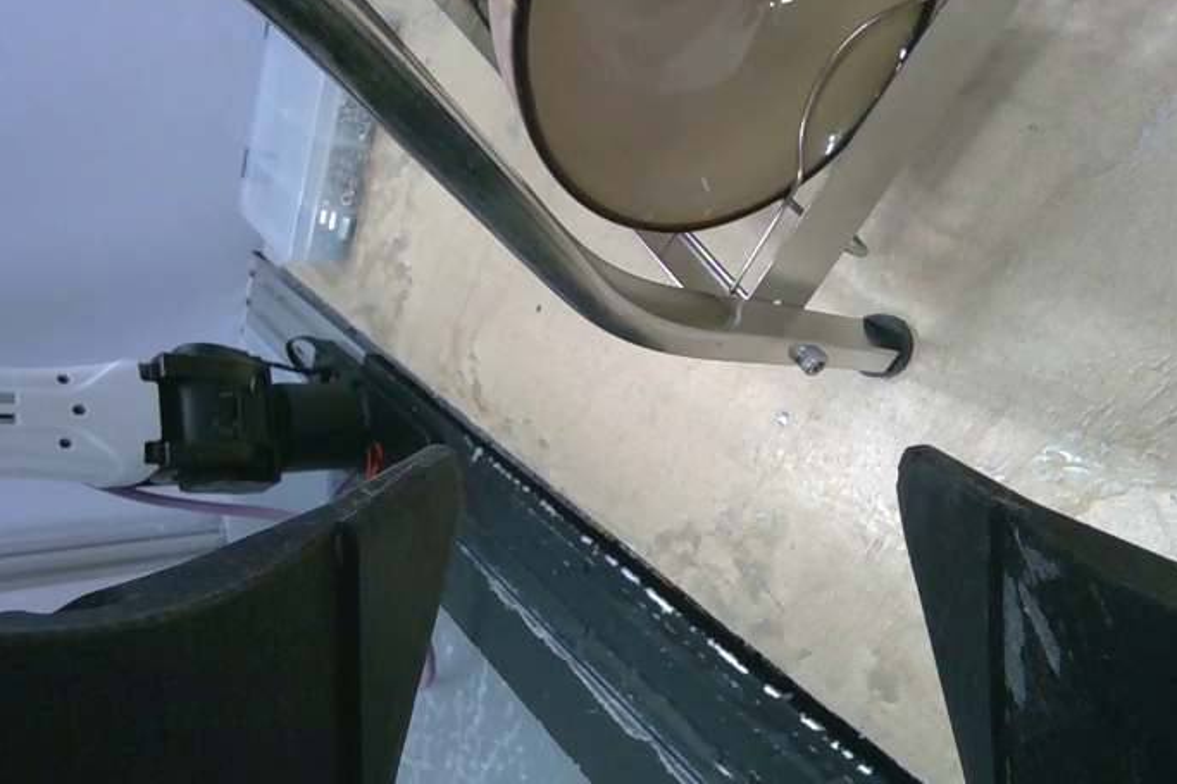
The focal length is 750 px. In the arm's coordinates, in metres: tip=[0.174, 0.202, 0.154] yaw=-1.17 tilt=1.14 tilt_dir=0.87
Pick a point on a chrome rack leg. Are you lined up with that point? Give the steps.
Chrome rack leg: at (686, 323)
Spot straight below the gripper: (982, 441)
Offset right in the picture ≈ -0.021 m
Offset up in the picture ≈ 0.031 m
Picture right, in the arm's axes = (cos(yaw), sin(yaw)) = (cos(-1.17), sin(-1.17)) = (0.390, -0.921)
Picture up, in the arm's axes = (-sin(yaw), cos(yaw)) = (0.921, 0.390)
Move = offset right · picture right + offset up · picture up = -0.021 · (0.390, -0.921) + 0.031 · (0.921, 0.390) = (0.020, 0.031) m
New position = tip + move = (0.174, 0.202) + (0.020, 0.031) = (0.194, 0.233) m
Distance to move = √(0.020² + 0.031²) = 0.037 m
Lined up (within 0.02 m)? 0.037 ≥ 0.02, so no
